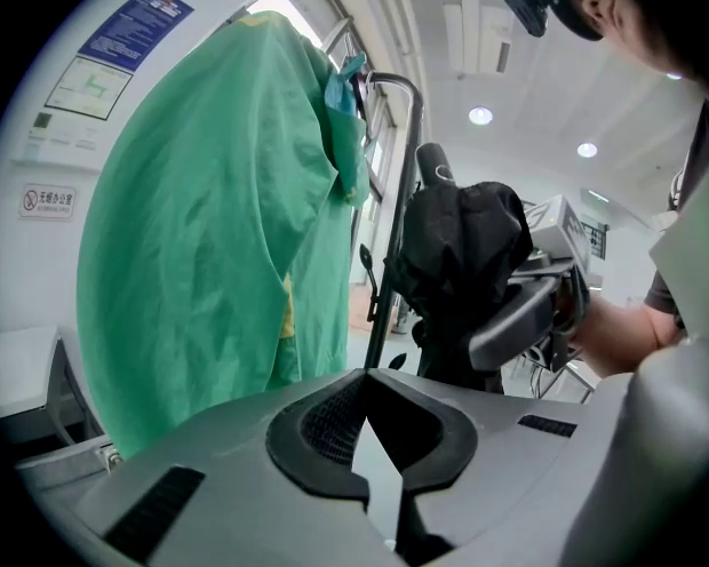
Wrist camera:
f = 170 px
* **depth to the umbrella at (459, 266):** 93 mm
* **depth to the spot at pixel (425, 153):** 144 mm
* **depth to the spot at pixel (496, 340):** 77 mm
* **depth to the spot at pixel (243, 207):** 71 mm
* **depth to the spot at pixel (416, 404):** 63 mm
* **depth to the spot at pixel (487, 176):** 3259 mm
